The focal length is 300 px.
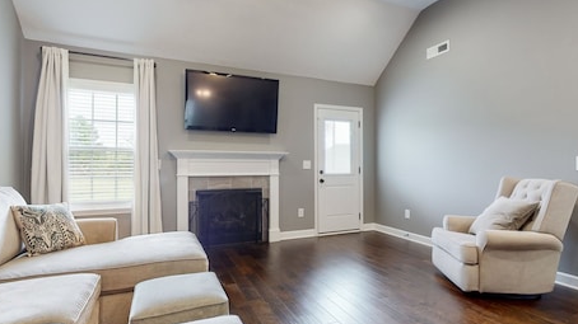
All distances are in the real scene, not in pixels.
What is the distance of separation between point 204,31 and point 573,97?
4001 mm

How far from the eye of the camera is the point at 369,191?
521 centimetres

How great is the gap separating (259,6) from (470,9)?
2.59m

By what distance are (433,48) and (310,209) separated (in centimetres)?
292

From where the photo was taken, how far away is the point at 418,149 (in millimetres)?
4419

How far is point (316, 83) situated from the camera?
4.88 metres

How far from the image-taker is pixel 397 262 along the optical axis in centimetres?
343

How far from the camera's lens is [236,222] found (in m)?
4.30

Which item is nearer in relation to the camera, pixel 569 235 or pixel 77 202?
pixel 569 235

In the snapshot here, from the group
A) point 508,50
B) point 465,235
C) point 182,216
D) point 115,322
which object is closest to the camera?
point 115,322

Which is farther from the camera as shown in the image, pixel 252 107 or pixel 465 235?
pixel 252 107

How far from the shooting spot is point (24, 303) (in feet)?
4.43

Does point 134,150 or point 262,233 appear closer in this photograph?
point 134,150

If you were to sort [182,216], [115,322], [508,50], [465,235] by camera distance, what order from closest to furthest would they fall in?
[115,322] < [465,235] < [508,50] < [182,216]

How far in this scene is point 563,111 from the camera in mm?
2853

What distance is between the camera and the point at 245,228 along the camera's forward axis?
4.33 metres

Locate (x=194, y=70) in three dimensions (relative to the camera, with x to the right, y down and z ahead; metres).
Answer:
(-1.28, -1.23, 4.03)

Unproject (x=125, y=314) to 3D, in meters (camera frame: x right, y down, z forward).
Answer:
(-1.07, 1.00, 1.93)

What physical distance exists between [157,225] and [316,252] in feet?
6.76

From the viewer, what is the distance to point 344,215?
16.5ft

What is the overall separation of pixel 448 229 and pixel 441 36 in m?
2.61

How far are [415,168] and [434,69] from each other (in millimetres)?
1417

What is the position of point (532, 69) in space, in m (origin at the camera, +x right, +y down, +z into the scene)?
(2.48, -0.94, 3.08)
